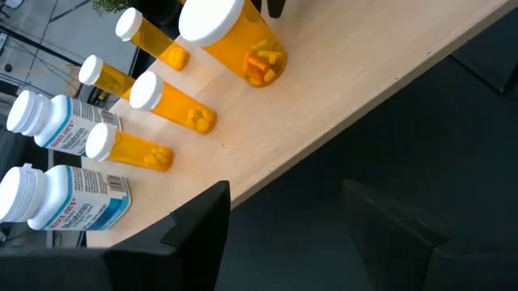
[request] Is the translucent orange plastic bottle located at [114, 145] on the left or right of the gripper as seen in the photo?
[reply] Left
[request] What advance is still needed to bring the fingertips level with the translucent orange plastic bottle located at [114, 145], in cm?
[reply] 8 cm
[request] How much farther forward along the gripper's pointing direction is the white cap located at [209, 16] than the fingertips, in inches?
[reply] 3 in
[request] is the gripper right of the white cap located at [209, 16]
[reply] Yes
